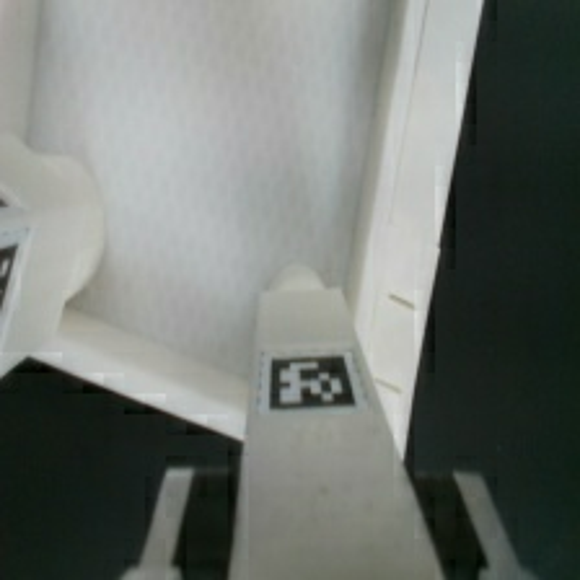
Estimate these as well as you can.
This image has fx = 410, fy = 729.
Q: Distance of the surface at x=110, y=40 from the lens?
A. 2 inches B. 7 inches C. 3 inches D. 1 inch
A: B
Q: Seen from the camera, which is farther off, the surface at x=327, y=174 or the surface at x=78, y=262?
A. the surface at x=327, y=174 B. the surface at x=78, y=262
A: A
Q: Is distance camera to the surface at x=110, y=182 smaller than 14 inches?
A. Yes B. No
A: A
Q: Less than 4 inches from the camera: is that where the surface at x=270, y=216 is?
A. Yes B. No
A: B
